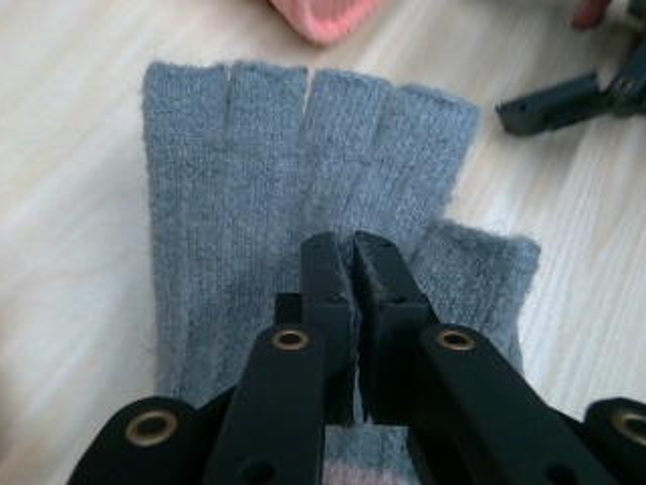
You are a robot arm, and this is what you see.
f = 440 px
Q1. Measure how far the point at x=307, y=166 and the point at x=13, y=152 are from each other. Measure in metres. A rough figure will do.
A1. 0.12

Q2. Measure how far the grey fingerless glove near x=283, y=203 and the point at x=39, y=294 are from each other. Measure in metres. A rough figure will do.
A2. 0.10

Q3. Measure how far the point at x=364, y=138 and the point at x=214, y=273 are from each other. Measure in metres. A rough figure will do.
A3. 0.06

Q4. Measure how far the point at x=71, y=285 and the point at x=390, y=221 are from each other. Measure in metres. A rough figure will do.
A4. 0.12

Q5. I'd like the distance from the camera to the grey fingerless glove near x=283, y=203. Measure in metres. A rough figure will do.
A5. 0.13

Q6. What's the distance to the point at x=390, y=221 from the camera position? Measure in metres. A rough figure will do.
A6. 0.14

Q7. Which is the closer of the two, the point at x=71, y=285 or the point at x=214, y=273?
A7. point at x=214, y=273

